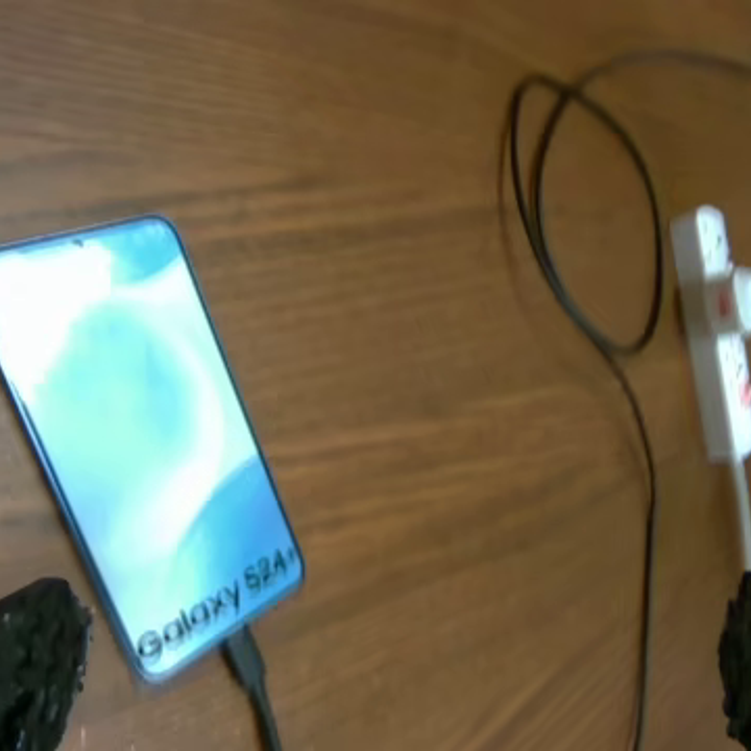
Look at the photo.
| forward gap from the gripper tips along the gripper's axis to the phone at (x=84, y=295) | 6 inches |
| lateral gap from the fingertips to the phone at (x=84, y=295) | left: 4 inches |
